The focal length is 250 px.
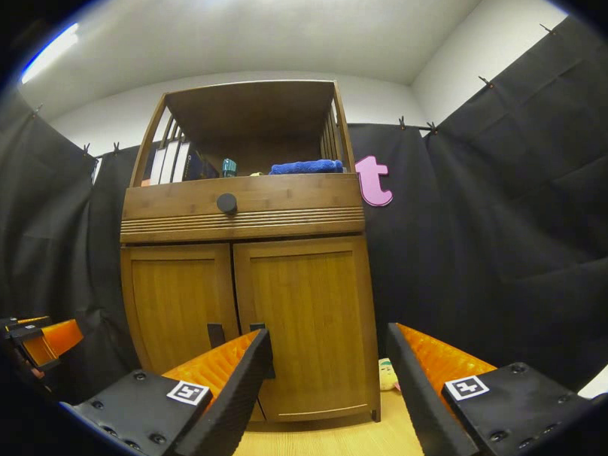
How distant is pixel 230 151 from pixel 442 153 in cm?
110.9

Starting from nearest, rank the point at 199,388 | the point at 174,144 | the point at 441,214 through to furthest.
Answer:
the point at 199,388, the point at 174,144, the point at 441,214

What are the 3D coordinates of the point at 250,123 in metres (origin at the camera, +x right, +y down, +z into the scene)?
(-0.221, -0.466, 0.853)

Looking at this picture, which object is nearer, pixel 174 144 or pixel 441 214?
pixel 174 144

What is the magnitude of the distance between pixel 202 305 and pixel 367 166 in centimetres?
106.4

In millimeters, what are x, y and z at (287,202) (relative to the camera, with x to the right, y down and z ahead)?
(-35, -61, 509)

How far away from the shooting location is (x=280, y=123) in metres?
0.877

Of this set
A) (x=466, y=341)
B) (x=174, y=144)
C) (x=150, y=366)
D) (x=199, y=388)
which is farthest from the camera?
(x=466, y=341)

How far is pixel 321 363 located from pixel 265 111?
36.10 inches

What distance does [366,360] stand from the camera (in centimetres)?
44.5

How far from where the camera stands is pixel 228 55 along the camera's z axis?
162.1 cm

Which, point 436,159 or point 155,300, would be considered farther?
point 436,159

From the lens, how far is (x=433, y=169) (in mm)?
1202

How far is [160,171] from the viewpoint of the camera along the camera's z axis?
0.611 m

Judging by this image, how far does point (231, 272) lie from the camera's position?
48.3 centimetres

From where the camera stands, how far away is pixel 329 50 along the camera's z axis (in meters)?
1.706

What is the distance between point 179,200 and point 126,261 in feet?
0.726

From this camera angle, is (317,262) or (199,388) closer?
(199,388)

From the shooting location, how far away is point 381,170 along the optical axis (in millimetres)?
1210

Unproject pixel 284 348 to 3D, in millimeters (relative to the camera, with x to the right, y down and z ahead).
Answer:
(-46, 288, 449)

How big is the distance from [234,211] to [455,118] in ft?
4.200

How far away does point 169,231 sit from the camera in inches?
18.87

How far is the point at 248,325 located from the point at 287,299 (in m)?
0.107
